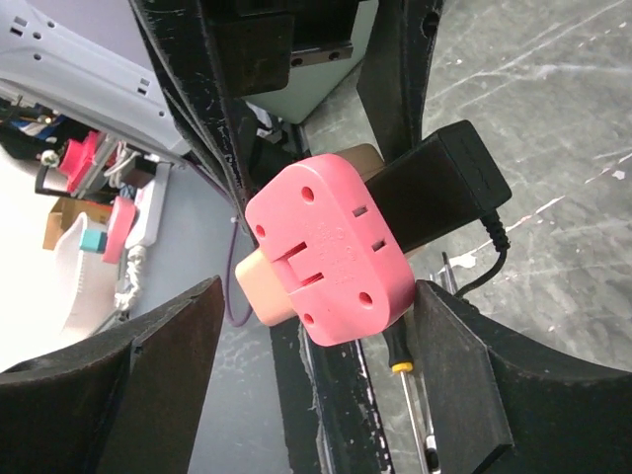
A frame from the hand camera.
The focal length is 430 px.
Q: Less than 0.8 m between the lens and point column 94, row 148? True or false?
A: false
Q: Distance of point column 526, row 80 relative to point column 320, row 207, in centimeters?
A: 32 cm
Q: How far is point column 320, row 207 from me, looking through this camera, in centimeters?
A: 14 cm
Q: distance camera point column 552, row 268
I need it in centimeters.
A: 30 cm
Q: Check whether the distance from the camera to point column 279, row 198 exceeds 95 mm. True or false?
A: true
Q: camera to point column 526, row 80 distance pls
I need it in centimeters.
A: 37 cm
